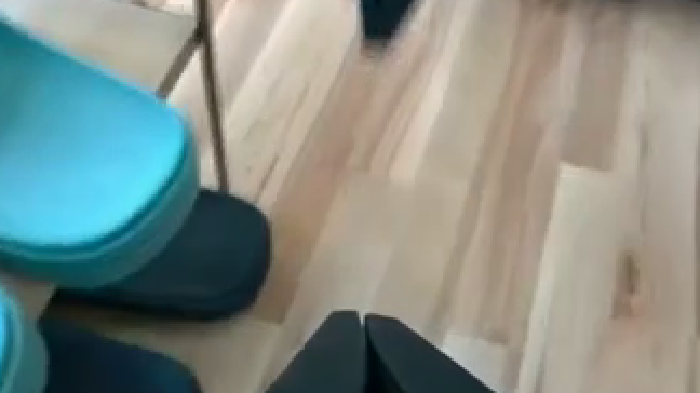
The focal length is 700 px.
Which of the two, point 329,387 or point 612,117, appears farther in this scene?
point 612,117

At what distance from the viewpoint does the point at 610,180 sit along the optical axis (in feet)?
1.509

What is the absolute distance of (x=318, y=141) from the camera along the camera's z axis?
458mm

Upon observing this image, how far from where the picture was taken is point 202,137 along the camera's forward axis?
1.485ft

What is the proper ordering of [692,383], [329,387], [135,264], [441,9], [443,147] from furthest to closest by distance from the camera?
1. [441,9]
2. [443,147]
3. [692,383]
4. [135,264]
5. [329,387]

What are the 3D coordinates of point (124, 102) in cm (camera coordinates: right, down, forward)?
(-7.9, -3.3, 24.1)

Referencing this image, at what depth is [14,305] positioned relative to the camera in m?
0.194

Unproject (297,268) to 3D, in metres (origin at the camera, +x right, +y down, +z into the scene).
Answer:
(-0.031, 0.042, 0.403)

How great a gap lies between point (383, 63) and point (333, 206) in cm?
12.9

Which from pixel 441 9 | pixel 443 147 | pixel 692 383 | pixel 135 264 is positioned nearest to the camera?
pixel 135 264

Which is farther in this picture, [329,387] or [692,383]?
[692,383]

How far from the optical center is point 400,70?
50.0 cm

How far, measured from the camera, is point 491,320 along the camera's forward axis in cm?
39.5

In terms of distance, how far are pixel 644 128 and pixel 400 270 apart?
0.682 feet

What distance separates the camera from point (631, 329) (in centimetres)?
40.0

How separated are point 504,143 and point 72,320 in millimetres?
290

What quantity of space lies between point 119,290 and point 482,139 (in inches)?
9.86

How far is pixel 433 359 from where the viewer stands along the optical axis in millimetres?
86

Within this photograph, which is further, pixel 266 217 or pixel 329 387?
pixel 266 217

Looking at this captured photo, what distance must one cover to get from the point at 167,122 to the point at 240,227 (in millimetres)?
160

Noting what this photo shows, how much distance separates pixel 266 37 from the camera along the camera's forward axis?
507 mm

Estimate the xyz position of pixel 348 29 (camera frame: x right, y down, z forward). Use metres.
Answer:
(-0.002, -0.123, 0.522)

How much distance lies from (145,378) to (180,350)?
3.7 centimetres
